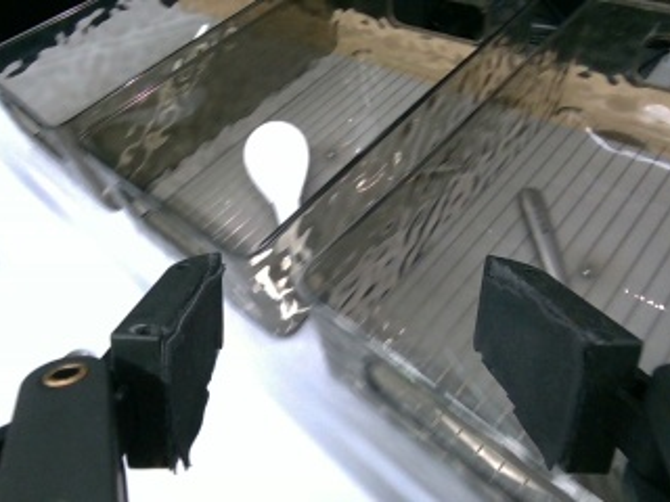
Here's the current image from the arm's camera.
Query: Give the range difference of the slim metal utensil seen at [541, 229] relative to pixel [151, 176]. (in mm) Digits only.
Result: -56
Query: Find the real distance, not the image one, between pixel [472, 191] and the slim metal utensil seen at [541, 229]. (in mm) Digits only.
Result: 44
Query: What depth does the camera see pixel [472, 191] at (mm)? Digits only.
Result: 278
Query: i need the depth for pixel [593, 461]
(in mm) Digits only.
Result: 74
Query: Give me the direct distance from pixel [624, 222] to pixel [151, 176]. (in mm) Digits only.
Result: 303
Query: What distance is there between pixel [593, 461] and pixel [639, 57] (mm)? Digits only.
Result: 296
